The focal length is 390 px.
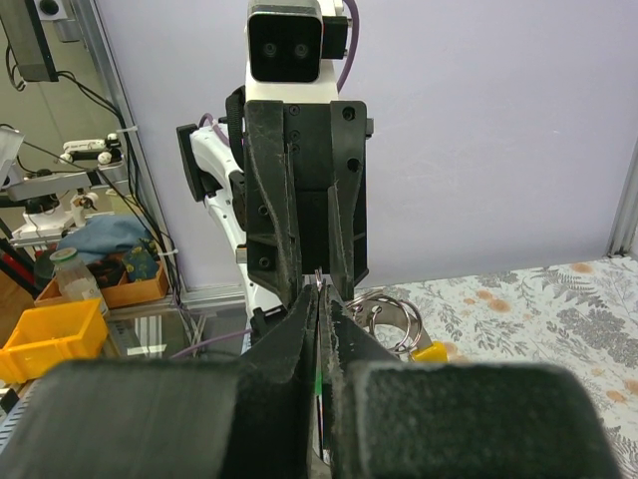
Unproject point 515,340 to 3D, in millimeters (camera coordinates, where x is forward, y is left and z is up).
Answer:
(661, -330, -165)

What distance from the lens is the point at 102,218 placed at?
1042mm

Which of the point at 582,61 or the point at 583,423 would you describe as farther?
the point at 582,61

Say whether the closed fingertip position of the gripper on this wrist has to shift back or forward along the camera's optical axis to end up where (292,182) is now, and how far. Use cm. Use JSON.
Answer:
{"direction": "forward", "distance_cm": 5.3}

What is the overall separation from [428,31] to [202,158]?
46.1 cm

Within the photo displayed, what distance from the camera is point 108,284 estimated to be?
85.2cm

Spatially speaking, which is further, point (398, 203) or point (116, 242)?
point (116, 242)

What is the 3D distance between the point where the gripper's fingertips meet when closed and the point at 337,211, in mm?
51

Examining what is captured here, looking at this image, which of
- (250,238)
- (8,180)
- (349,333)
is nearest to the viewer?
(349,333)

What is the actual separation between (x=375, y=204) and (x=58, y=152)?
7.152 ft

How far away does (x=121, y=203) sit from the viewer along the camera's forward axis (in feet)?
4.02

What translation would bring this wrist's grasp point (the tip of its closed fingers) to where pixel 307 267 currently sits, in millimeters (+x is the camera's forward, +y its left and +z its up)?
(81, 8, 5)

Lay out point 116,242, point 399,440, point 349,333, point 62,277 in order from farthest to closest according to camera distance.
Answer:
point 116,242 → point 62,277 → point 349,333 → point 399,440

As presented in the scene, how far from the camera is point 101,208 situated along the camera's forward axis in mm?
1269

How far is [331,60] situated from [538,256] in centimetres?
85.6

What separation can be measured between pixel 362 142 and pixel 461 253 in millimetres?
752

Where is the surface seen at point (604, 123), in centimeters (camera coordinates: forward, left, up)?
(77.5, -56.7, 24.3)

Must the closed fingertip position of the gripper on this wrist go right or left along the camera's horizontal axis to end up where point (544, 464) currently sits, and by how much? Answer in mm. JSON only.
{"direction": "right", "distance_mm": 18}

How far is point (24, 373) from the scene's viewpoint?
0.67 m

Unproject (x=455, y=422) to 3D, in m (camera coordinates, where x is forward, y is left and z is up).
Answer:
(0.031, -0.011, -0.014)

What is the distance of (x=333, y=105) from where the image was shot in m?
0.22

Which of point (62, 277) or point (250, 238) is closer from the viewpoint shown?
point (250, 238)

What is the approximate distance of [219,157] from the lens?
0.46 m

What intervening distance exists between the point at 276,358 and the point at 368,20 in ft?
2.37

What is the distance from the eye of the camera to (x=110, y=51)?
2.153 feet

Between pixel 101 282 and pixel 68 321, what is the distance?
0.12 meters

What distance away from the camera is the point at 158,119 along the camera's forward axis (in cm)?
71.7
